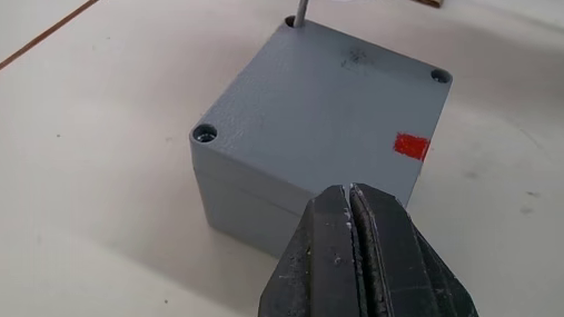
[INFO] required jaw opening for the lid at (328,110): 2.8 inches.
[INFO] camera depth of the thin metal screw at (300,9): 6.8 inches.
